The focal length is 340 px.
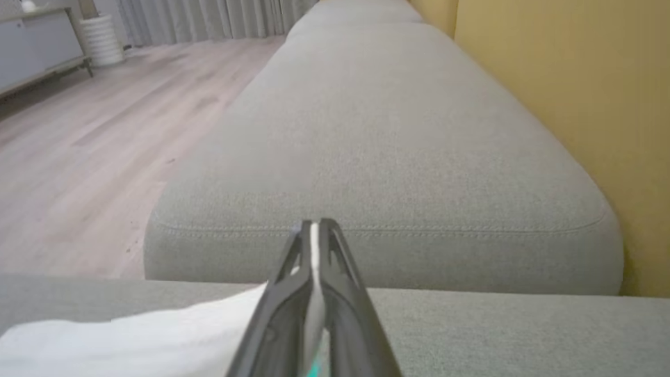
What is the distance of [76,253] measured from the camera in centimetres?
85.1

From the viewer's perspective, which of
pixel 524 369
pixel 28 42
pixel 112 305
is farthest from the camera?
pixel 28 42

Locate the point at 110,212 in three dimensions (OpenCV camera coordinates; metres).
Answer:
(-0.691, 0.073, 1.000)

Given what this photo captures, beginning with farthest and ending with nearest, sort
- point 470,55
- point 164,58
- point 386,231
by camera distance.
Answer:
1. point 164,58
2. point 470,55
3. point 386,231

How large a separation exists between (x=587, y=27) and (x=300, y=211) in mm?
473

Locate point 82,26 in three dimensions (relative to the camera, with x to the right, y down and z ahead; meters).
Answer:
(-1.951, -1.260, 2.520)

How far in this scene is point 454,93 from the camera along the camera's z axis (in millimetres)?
593

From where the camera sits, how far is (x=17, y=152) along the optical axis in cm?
143.0

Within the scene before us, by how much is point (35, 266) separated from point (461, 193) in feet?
3.385

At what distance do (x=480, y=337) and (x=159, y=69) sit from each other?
288.9 centimetres

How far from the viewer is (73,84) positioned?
237.2 centimetres

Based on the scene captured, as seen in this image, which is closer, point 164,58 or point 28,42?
point 28,42

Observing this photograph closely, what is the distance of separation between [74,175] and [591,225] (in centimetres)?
151.4

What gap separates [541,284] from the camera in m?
0.352

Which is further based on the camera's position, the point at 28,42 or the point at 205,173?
the point at 28,42

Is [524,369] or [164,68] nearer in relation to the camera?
[524,369]

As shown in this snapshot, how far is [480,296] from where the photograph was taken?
0.259 metres

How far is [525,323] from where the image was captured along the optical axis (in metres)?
0.230

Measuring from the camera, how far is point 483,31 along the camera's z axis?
3.005 feet

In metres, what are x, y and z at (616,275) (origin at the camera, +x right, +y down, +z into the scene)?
(0.296, 0.092, 0.367)

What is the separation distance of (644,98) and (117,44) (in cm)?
343.6

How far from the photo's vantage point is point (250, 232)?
371mm

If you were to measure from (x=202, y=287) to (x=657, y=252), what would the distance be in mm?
457
